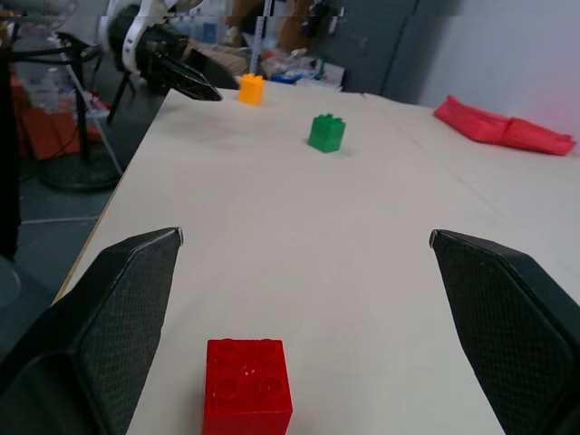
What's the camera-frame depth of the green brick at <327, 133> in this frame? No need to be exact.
I'd say 44 centimetres.
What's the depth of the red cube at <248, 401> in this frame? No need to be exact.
I'd say 12 centimetres.
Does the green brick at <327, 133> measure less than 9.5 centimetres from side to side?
yes
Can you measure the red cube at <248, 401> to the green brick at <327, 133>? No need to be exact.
About 36 centimetres apart.
